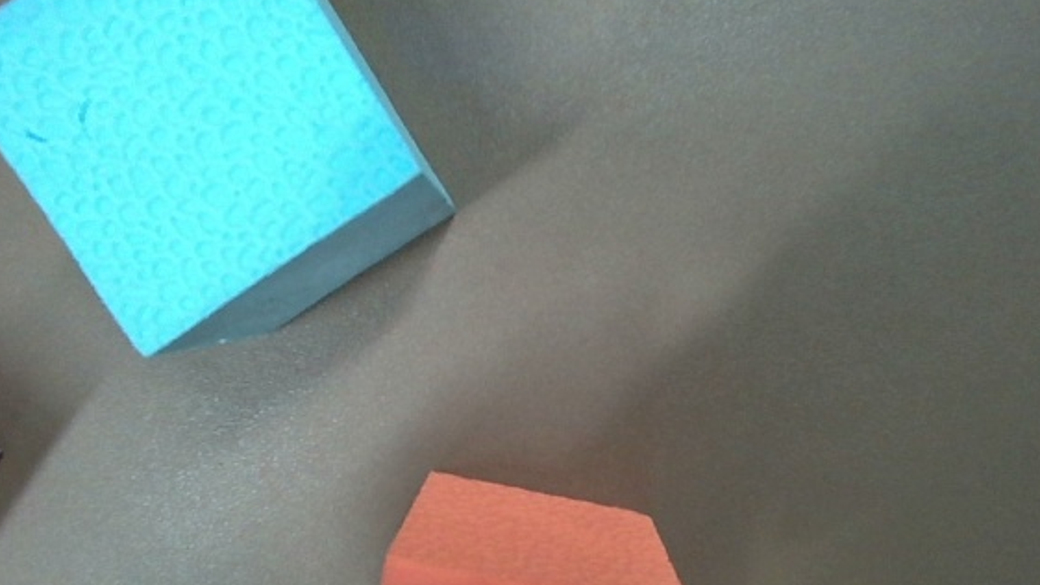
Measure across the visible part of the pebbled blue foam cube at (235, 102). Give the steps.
Physical size: about 5.9 cm
Endpoints: (51, 225), (344, 30)
Size in pixels = sqrt((344 - 51)^2 + (225 - 30)^2) = 352 px
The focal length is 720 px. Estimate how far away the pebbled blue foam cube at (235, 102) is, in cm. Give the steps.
Depth = focal length * physical size / size in pixels = 720 * 5.9 / 352 = 12.1 cm
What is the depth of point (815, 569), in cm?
19.3
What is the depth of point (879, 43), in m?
0.173
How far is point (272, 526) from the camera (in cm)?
19.3
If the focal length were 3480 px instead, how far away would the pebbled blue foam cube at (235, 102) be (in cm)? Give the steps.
Depth = focal length * physical size / size in pixels = 3480 * 5.9 / 352 = 58.3 cm
